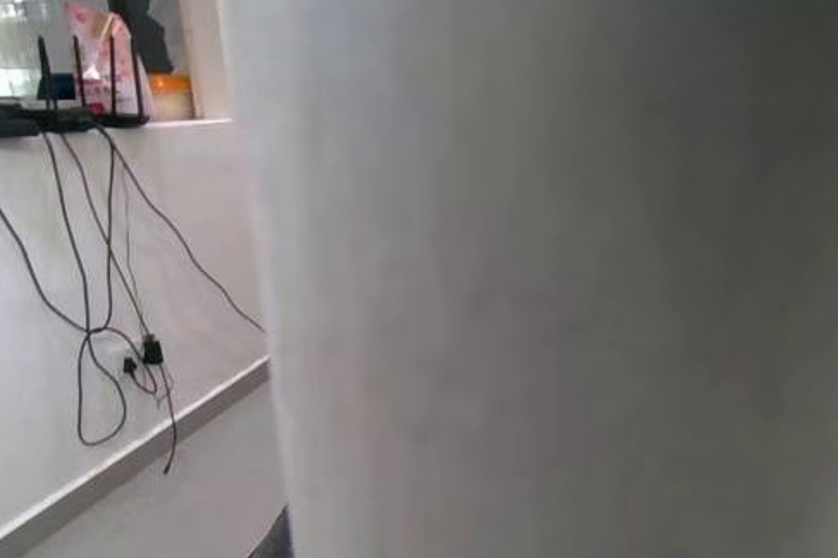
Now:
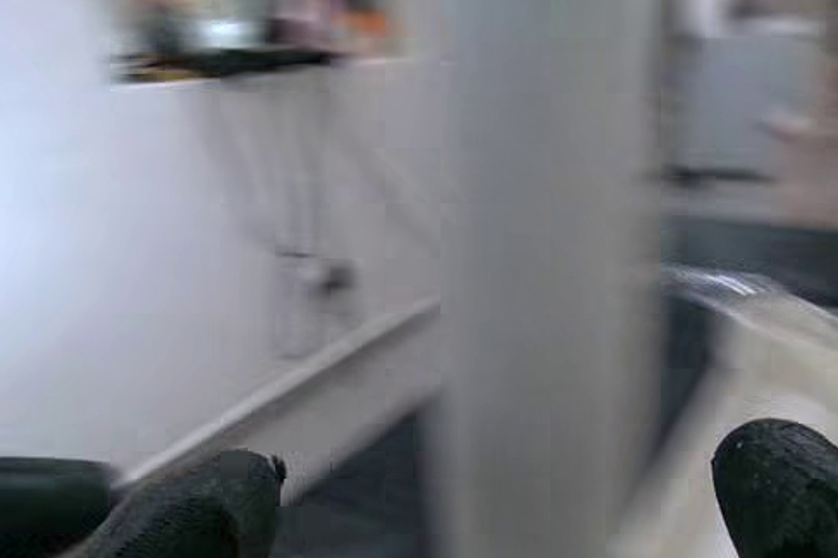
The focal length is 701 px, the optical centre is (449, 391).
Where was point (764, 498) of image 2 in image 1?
on the gripper
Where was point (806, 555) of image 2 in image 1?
on the gripper
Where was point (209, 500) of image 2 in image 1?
on the gripper
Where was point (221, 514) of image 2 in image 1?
on the gripper
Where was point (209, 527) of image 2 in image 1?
on the gripper
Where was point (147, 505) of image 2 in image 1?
on the gripper
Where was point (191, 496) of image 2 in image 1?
on the gripper
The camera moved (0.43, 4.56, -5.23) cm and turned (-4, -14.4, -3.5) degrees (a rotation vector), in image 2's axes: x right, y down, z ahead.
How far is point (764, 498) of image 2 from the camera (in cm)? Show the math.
In image 1: it moves with the camera, so can't triangulate
Estimated depth ≈ 8.5 cm
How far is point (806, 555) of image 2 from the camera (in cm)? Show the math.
In image 1: it moves with the camera, so can't triangulate
Estimated depth ≈ 7.6 cm
